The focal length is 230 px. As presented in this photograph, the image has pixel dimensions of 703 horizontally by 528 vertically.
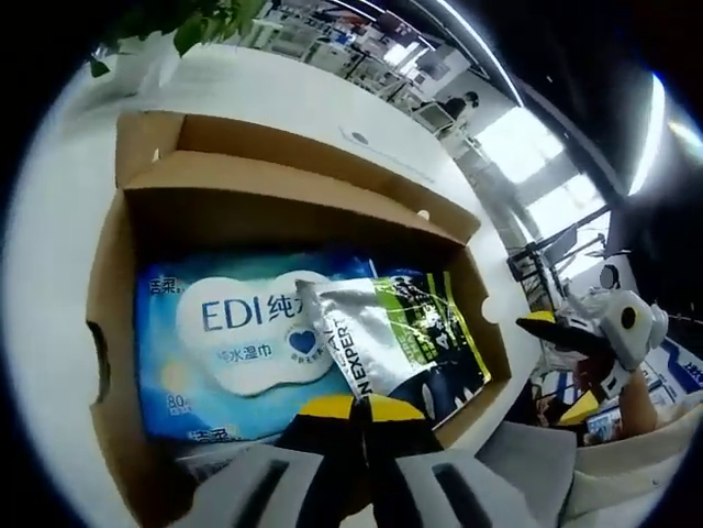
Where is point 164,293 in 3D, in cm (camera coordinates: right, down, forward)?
(-11.6, 0.3, 9.8)

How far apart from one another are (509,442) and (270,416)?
0.39 meters

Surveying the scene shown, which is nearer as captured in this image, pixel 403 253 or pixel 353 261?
pixel 353 261

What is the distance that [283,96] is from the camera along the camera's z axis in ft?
1.09

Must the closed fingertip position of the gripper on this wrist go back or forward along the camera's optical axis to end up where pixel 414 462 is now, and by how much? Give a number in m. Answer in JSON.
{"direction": "back", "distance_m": 0.071}

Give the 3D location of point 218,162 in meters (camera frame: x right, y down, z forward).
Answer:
(-0.125, -0.108, 0.150)

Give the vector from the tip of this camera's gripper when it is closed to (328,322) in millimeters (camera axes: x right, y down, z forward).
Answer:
(-17, -30, 10)

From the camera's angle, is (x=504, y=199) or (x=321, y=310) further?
(x=504, y=199)

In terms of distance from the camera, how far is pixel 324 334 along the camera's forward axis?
0.429ft

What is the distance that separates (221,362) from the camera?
104 mm

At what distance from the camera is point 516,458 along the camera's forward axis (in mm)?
227

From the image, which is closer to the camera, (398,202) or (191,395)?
(191,395)

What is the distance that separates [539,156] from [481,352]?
16.485 feet

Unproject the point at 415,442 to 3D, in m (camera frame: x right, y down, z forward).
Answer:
(0.018, 0.053, 0.066)

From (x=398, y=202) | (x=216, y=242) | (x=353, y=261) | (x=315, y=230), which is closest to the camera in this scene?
(x=216, y=242)

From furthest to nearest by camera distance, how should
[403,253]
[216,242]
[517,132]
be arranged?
[517,132] > [403,253] > [216,242]

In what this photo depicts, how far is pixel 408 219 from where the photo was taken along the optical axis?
0.650 feet

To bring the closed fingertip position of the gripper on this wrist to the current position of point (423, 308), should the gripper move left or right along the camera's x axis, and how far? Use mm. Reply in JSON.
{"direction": "right", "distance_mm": 51}

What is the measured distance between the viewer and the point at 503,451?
25.2 centimetres

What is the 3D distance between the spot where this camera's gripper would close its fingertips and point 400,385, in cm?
2.8

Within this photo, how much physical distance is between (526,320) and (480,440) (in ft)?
0.67

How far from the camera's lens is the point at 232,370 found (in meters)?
0.11

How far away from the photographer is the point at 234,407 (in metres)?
0.10

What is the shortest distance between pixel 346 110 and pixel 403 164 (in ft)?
0.69

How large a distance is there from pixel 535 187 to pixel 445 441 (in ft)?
16.02

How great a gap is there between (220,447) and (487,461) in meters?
0.36

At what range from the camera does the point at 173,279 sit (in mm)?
105
